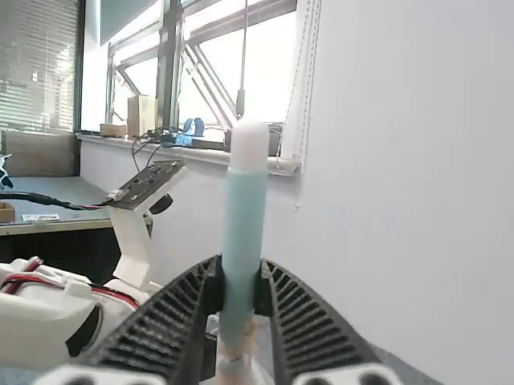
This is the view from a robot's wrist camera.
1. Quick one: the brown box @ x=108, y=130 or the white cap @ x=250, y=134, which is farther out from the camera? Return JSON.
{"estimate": "brown box"}
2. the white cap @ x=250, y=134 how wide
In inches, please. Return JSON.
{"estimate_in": 0.4}
